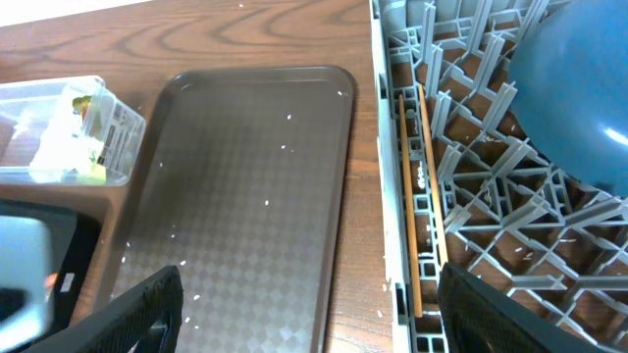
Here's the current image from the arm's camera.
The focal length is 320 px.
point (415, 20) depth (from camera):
39.5 cm.
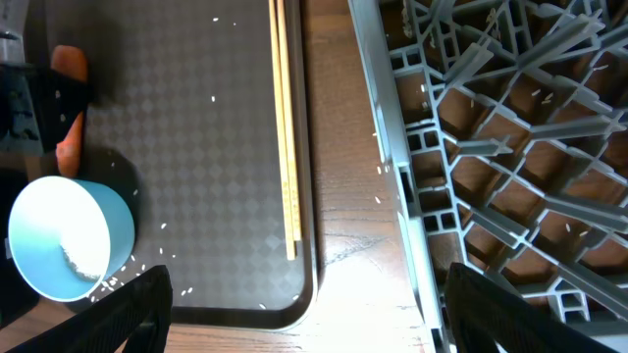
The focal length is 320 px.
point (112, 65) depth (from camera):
32.6 cm.
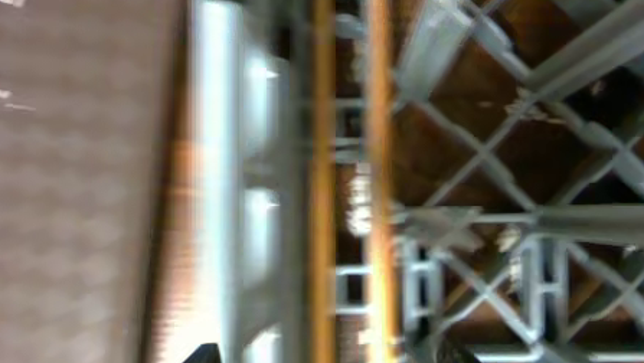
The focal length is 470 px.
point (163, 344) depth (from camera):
20.4 cm.
